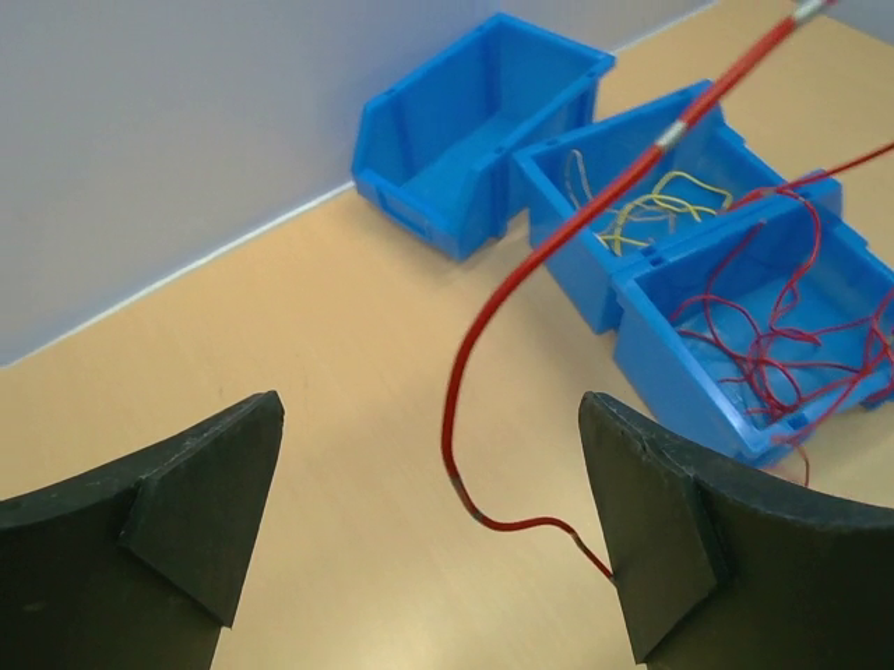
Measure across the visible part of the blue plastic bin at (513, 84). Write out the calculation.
Real size ≈ 25.0 cm
Edge pixels: (395, 221), (542, 29)
Apparent size = √((542 − 395)² + (221 − 29)²) = 242 px
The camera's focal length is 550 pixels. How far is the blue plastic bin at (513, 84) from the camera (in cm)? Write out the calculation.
Depth = focal length × real size ÷ apparent size = 550 × 25.0 ÷ 242 = 56.8 cm
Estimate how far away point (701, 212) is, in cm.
55.1
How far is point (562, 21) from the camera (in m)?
0.637
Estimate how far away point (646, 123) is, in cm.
49.3
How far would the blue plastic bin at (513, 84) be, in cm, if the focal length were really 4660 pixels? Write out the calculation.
Depth = focal length × real size ÷ apparent size = 4660 × 25.0 ÷ 242 = 481.4 cm
